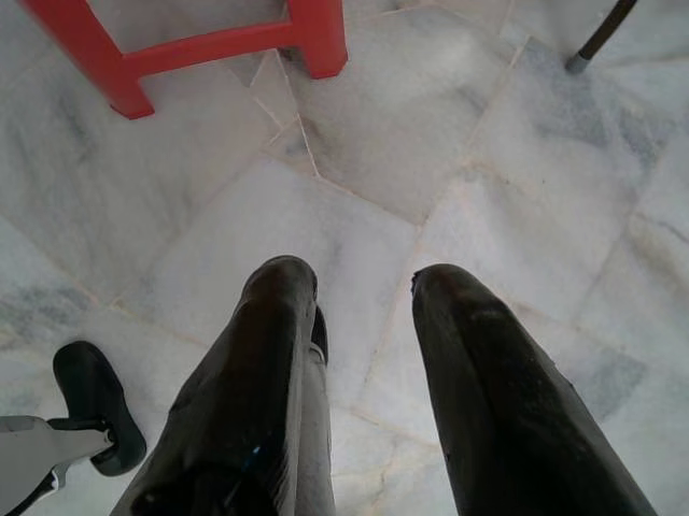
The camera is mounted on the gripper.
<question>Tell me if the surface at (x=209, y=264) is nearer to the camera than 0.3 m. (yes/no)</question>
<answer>no</answer>
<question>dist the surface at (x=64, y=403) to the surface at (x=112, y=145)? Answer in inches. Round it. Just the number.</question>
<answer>15</answer>
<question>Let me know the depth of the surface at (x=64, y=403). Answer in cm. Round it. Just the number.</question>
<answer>61</answer>
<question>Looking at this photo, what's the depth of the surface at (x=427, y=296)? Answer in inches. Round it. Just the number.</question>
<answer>4</answer>
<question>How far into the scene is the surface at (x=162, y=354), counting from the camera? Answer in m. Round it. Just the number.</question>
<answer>0.62</answer>
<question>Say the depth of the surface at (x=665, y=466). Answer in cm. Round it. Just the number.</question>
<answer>66</answer>
